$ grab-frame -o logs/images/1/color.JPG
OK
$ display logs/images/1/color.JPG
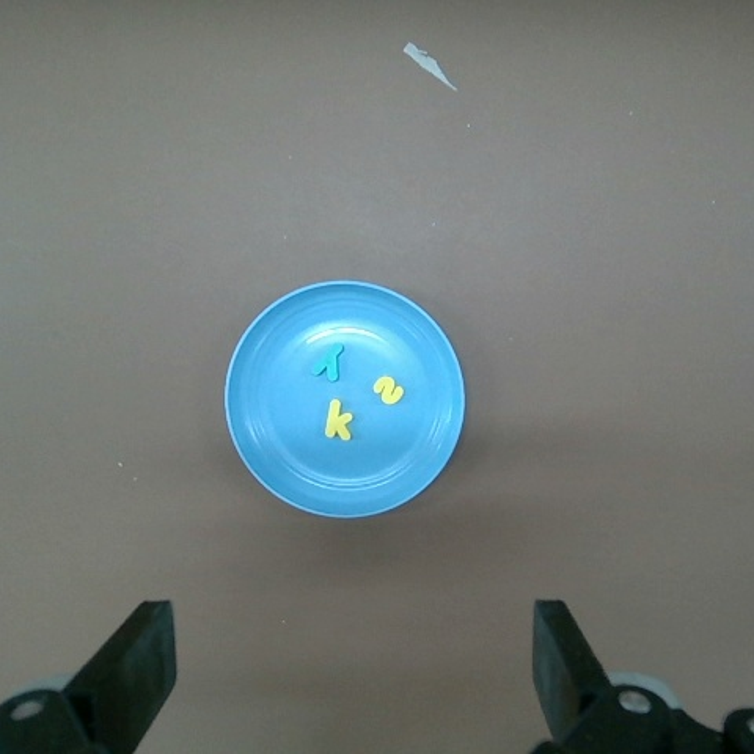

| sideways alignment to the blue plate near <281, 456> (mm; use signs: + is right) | -87 |
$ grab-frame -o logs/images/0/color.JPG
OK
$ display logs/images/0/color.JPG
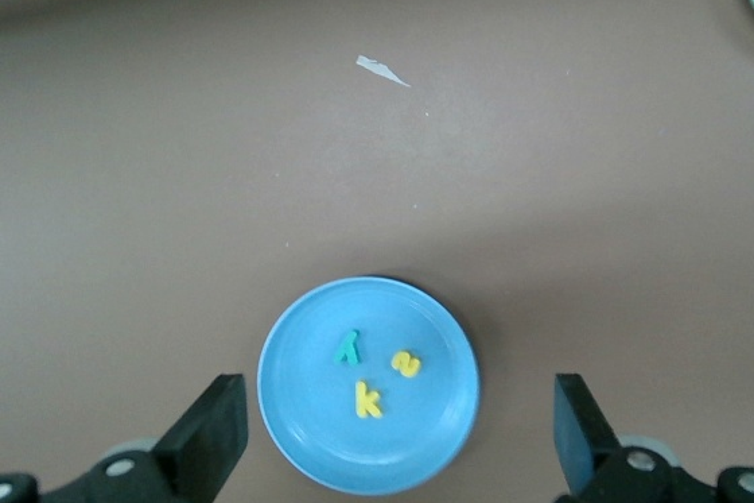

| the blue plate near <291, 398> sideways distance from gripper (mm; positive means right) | -122 |
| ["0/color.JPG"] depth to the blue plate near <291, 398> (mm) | 477 |
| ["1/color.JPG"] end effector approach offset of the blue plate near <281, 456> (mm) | 355 |
